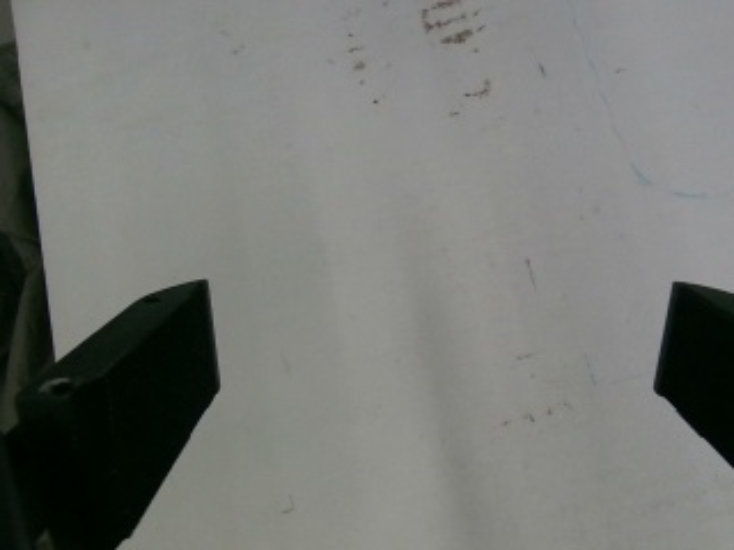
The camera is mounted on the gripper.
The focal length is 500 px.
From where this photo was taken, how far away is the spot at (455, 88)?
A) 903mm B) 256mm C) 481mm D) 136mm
B
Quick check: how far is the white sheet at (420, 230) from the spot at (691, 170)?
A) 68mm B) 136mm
B
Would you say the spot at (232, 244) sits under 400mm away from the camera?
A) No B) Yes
B
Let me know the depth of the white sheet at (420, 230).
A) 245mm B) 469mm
A
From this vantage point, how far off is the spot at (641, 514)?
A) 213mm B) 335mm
A
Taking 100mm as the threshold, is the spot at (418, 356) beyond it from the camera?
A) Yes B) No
A
